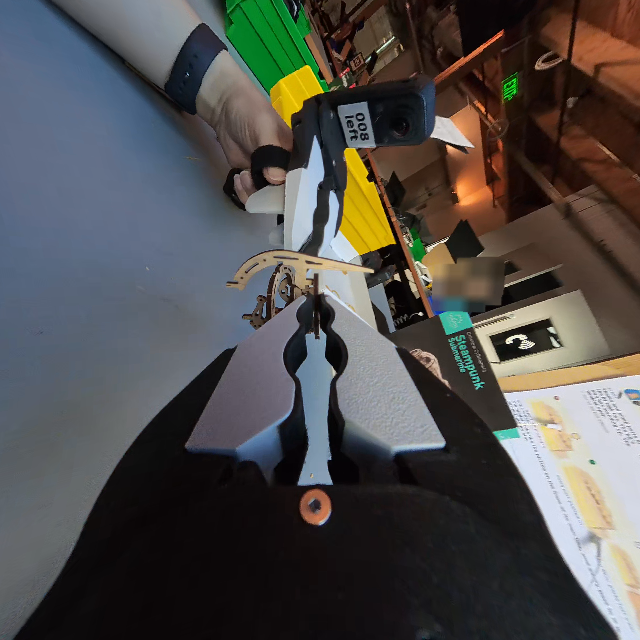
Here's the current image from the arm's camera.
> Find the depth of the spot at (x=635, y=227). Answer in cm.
approximately 365.7cm
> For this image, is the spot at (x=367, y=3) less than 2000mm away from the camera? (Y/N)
N
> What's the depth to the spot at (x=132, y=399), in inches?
approximately 5.7in
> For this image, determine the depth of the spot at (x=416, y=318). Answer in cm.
approximately 190.5cm
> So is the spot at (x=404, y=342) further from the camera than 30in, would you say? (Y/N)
N
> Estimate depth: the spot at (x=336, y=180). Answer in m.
approximately 0.246m
